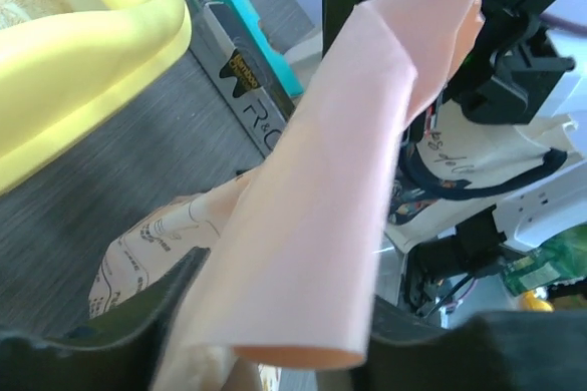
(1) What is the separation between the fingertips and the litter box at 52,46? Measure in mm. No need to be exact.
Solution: about 121 mm
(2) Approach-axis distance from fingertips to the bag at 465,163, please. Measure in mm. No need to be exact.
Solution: about 222 mm
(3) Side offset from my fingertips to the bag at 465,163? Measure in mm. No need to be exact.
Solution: 218 mm right
